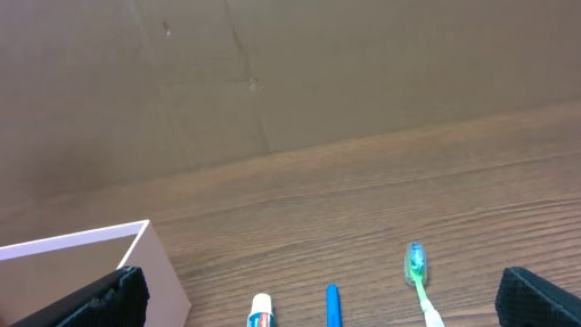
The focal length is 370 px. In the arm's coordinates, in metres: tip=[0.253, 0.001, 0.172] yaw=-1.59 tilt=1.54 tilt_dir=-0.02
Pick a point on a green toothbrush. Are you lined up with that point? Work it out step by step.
Green toothbrush: at (415, 262)
Spot straight below the gripper: below the image
Error right in the image ≈ 0.054 m
Error up in the image ≈ 0.179 m
Image right, in the arm's axes = (cos(yaw), sin(yaw)) = (cos(-1.59), sin(-1.59)) = (-0.019, -1.000)
Image up, in the arm's axes = (-sin(yaw), cos(yaw)) = (1.000, -0.019)
Move = error right × image right + error up × image up = 0.054 × (-0.019, -1.000) + 0.179 × (1.000, -0.019) = (0.178, -0.057) m
Goal = tip + move = (0.253, 0.001) + (0.178, -0.057) = (0.431, -0.056) m
Distance to move = √(0.178² + (-0.057)²) = 0.187 m
Lined up (within 0.02 m)? 0.187 ≥ 0.02, so no
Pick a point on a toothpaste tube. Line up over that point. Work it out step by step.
Toothpaste tube: at (260, 321)
Spot straight below the gripper: below the image
Error right in the image ≈ -0.080 m
Error up in the image ≈ 0.136 m
Image right, in the arm's axes = (cos(yaw), sin(yaw)) = (cos(-1.59), sin(-1.59)) = (-0.019, -1.000)
Image up, in the arm's axes = (-sin(yaw), cos(yaw)) = (1.000, -0.019)
Move = error right × image right + error up × image up = -0.080 × (-0.019, -1.000) + 0.136 × (1.000, -0.019) = (0.138, 0.077) m
Goal = tip + move = (0.253, 0.001) + (0.138, 0.077) = (0.391, 0.078) m
Distance to move = √(0.138² + 0.077²) = 0.158 m
Lined up to begin with (within 0.02 m)? 0.158 ≥ 0.02, so no
